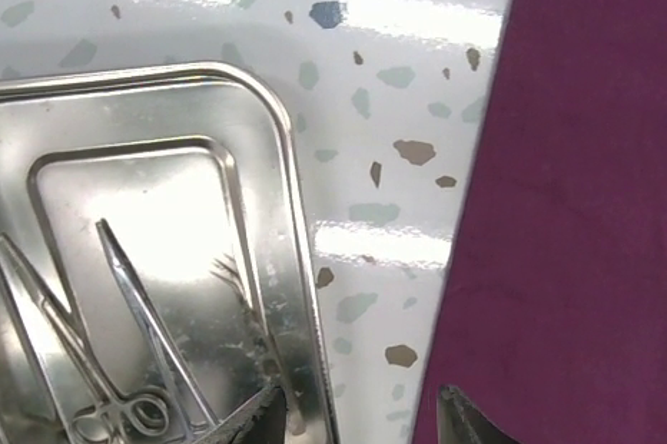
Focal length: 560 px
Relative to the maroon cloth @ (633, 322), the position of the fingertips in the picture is lower.
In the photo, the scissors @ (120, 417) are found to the left of the gripper.
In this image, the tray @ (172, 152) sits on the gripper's left.
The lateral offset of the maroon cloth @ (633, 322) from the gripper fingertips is 15.2 centimeters to the right.
